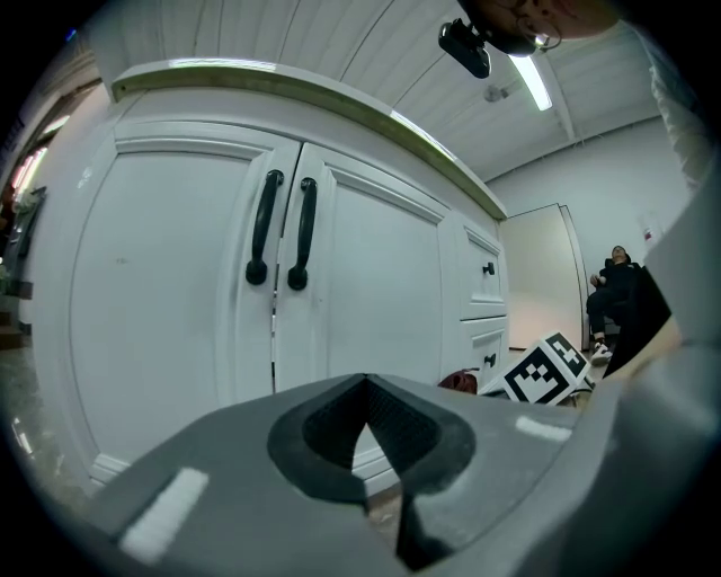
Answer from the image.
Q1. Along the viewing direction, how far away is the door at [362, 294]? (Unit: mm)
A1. 192 millimetres, roughly.

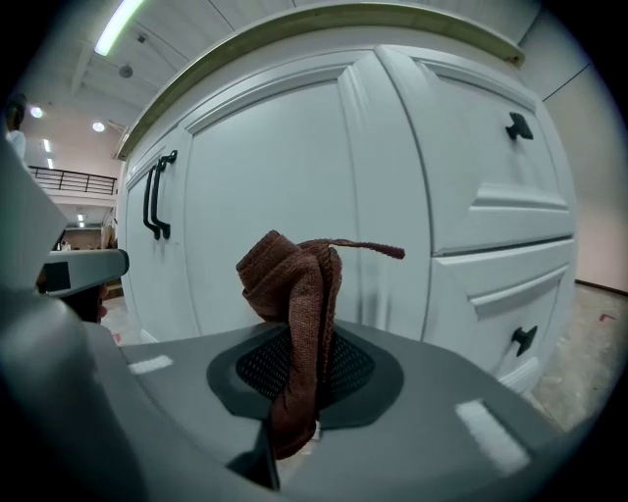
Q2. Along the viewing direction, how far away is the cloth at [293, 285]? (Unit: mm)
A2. 83 millimetres, roughly.

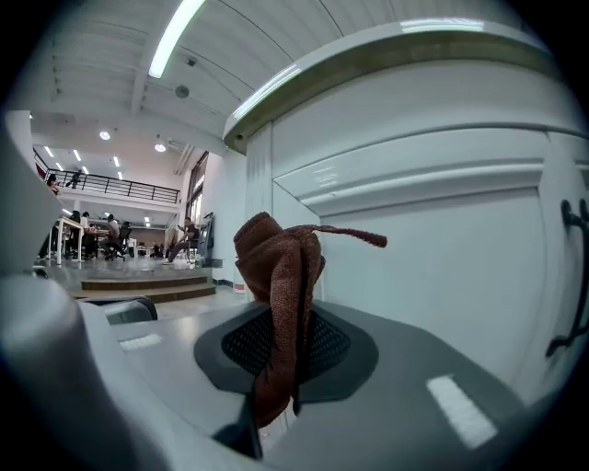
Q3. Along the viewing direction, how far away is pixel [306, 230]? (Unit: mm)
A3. 91 millimetres, roughly.

